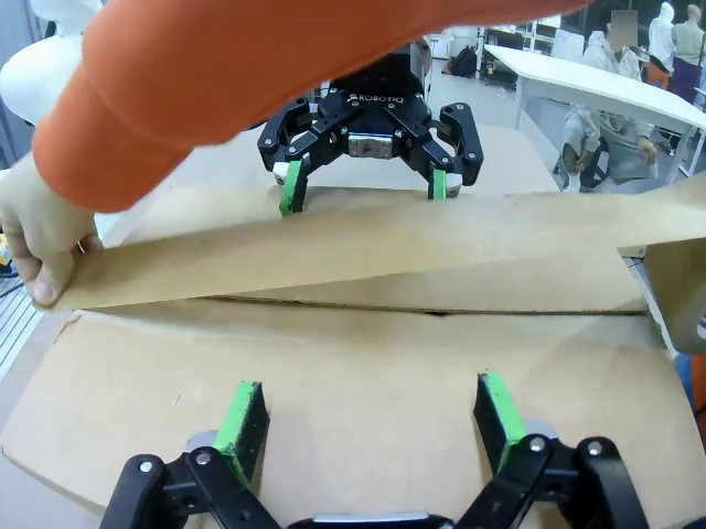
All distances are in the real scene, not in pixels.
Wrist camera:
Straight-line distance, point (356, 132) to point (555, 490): 9.6 in.
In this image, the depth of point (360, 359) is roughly 6.2 in.
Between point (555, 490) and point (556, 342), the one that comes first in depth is point (555, 490).
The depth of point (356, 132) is 10.4 in.
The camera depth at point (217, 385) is 5.9 in.
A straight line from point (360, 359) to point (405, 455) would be 1.8 in long.
